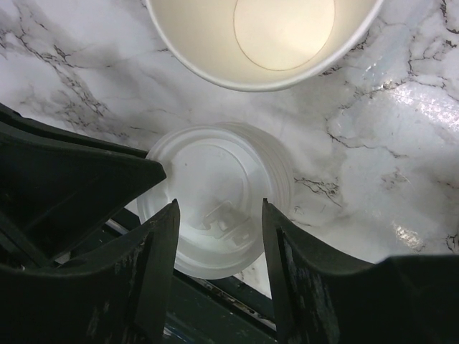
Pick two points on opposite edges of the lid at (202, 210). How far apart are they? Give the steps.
Actual size ≈ 9.6 cm
Edge pixels: (191, 275), (218, 128)
Size in the image = √((218 - 191)² + (275 - 128)²) = 149 px
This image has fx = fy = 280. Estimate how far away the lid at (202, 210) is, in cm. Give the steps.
Depth = focal length · actual size / size in the image = 280 · 9.6 / 149 = 18.0 cm
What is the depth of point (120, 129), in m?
0.244
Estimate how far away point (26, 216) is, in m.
0.140
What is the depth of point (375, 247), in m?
0.212
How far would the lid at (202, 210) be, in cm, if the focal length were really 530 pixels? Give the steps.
Depth = focal length · actual size / size in the image = 530 · 9.6 / 149 = 34.1 cm
